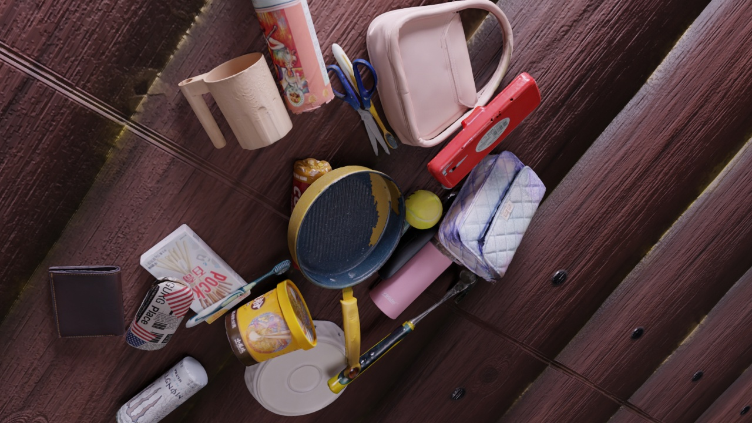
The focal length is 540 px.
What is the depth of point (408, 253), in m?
0.913
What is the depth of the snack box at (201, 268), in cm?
83.8
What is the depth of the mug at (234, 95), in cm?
72.7
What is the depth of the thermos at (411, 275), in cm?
94.6
